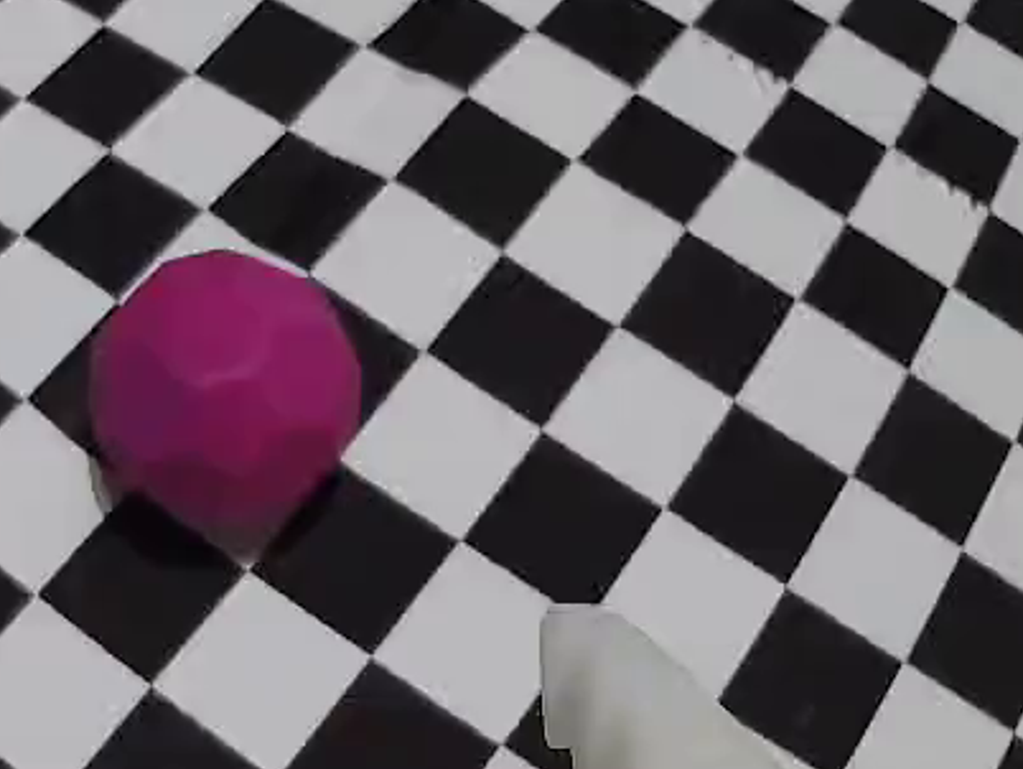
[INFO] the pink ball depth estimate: 159 mm
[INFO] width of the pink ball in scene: 34 mm
